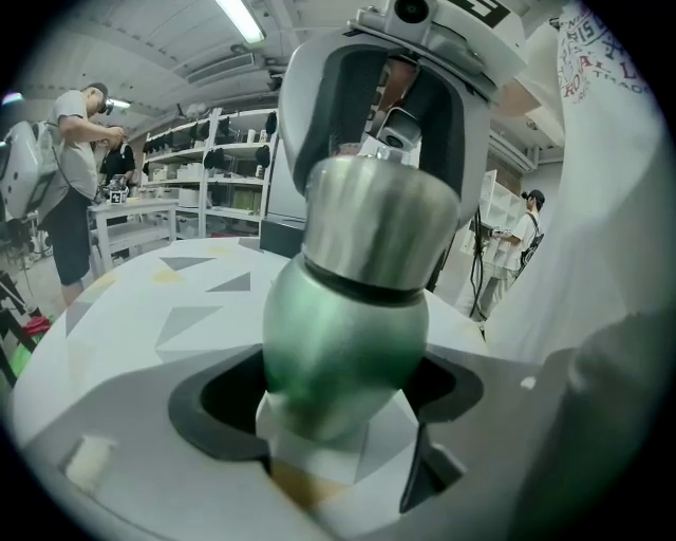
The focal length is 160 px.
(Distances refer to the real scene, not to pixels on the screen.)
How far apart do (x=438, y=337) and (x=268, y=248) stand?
0.359m

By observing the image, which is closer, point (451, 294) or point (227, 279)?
point (227, 279)

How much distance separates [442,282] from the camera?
2224 millimetres

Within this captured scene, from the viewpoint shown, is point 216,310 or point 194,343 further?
point 216,310

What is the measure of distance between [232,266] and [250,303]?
0.365ft

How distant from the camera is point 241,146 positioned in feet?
4.778

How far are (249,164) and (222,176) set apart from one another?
60.3 centimetres

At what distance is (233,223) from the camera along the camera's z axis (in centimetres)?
239.5

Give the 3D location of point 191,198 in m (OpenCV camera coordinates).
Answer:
(-2.050, -0.992, 1.753)

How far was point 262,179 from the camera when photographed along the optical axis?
1.640 m

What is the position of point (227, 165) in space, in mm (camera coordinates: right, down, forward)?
(-1701, -1637, 2042)

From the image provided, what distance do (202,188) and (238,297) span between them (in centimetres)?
245.0

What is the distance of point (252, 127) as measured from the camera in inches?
63.73

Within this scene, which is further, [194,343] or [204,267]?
[204,267]

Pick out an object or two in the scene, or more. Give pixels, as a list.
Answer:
- cup [344, 338]
- standing person [73, 180]

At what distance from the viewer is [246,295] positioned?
183 mm

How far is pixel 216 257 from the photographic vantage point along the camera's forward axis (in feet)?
0.856

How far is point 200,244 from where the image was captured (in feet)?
0.991
